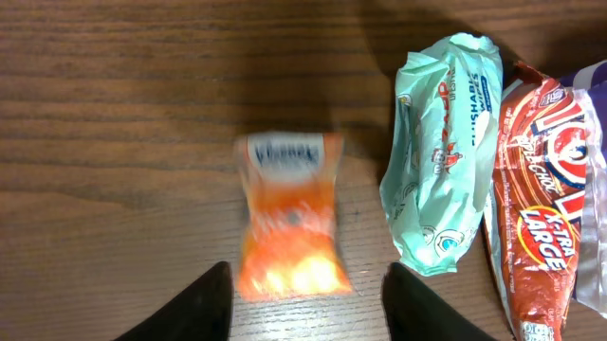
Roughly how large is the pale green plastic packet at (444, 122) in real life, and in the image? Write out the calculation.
True size ≈ 11.3 cm
Opposite edges: (422, 274), (457, 34)
Apparent size = √((457 − 422)² + (274 − 34)²) = 243 px
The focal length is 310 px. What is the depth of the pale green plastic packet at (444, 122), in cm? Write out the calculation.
Distance = focal length × true size ÷ apparent size = 310 × 11.3 ÷ 243 = 14.4 cm
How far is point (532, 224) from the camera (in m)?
0.157
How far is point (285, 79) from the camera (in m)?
0.167
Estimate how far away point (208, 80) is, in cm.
16.4
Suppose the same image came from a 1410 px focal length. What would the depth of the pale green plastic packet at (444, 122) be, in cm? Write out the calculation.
Distance = focal length × true size ÷ apparent size = 1410 × 11.3 ÷ 243 = 65.6 cm
